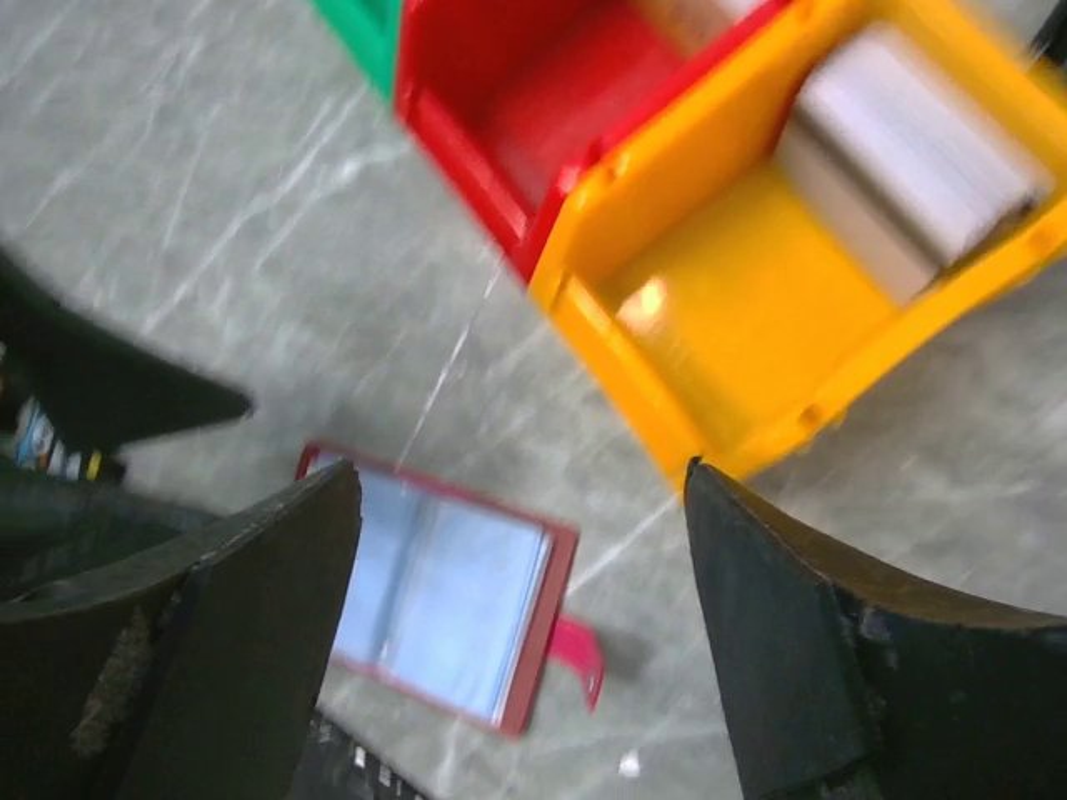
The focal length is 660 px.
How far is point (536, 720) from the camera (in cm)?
31.0
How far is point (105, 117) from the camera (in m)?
0.431
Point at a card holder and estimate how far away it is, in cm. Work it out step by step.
Location: (442, 609)
Endpoints: (409, 695), (478, 493)
Size in pixels = √((478 − 409)² + (695 − 493)²) = 213 px
Real size ≈ 10.6 cm
Depth = focal length × real size ÷ size in pixels = 660 × 10.6 ÷ 213 = 32.8 cm
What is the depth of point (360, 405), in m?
0.354
